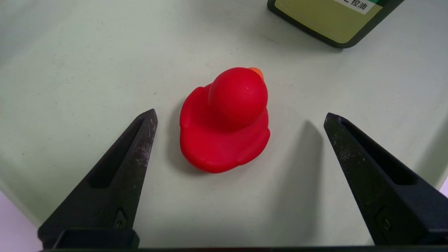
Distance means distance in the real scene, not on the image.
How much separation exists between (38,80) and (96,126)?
0.044m

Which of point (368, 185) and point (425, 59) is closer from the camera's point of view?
point (368, 185)

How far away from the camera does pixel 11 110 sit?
0.397ft

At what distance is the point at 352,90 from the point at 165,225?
13.4cm

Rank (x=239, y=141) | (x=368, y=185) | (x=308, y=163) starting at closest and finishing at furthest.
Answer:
(x=368, y=185) < (x=239, y=141) < (x=308, y=163)

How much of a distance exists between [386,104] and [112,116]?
164 mm

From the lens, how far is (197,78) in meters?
0.134

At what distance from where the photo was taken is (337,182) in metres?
0.125

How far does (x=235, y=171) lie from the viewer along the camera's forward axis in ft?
0.400

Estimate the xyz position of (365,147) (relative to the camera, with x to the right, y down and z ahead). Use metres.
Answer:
(0.058, 0.008, 0.092)

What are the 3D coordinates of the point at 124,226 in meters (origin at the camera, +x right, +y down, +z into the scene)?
(-0.034, 0.034, 0.076)

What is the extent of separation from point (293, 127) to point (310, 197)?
0.130ft

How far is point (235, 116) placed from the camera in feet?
0.306

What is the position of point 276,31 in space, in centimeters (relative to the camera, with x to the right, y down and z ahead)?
(3.5, -6.3, 14.7)

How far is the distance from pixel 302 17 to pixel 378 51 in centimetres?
6.0

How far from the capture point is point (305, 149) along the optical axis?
12.8 cm

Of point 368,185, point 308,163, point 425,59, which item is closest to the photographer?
point 368,185

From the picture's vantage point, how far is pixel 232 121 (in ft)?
0.313

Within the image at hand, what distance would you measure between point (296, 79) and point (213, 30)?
0.061 metres

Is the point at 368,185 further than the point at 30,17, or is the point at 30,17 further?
the point at 30,17

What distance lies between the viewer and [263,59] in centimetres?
14.1

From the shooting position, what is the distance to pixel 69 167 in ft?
0.380

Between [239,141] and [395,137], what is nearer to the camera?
[239,141]
